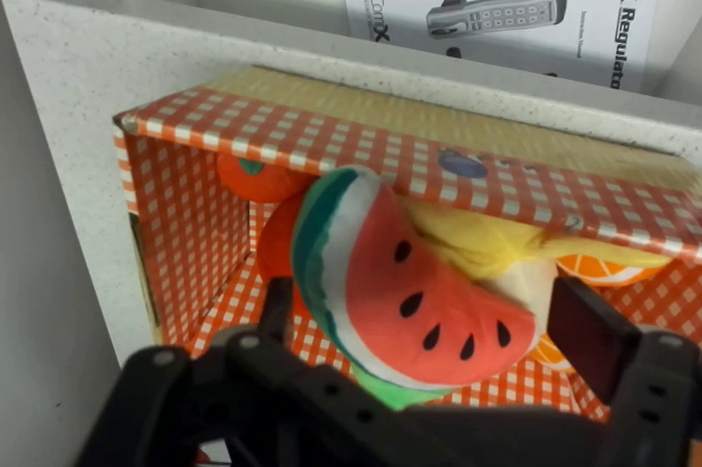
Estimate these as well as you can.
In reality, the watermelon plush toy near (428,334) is 4.8 centimeters wide.
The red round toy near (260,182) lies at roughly 24.0 centimeters from the camera.
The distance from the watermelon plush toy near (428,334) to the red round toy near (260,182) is 11.1 centimeters.
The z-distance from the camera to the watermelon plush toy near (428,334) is 17.9 centimeters.
